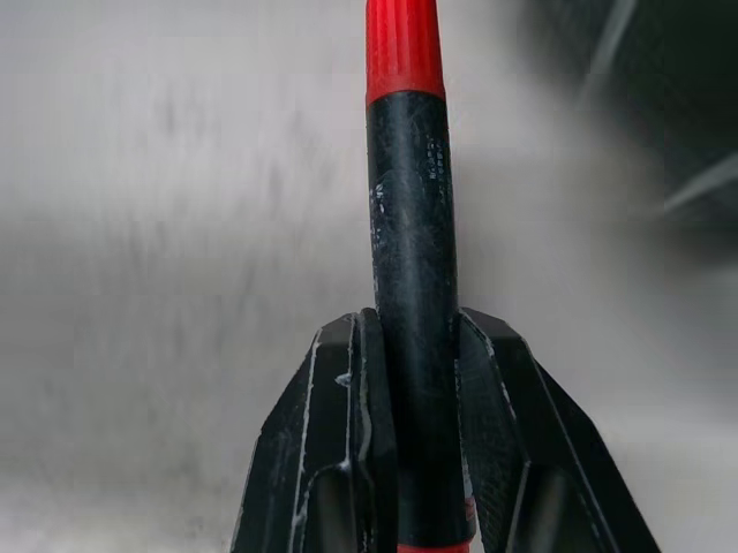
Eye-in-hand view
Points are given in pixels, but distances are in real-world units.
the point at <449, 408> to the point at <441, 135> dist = 2.2 inches
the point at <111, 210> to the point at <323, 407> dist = 4.9 inches
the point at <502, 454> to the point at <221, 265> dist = 4.5 inches
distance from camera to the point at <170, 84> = 6.4 inches
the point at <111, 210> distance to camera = 6.0 inches
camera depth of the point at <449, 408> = 3.3 inches
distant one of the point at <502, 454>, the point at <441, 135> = the point at <441, 135>
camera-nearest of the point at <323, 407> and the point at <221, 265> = the point at <323, 407>
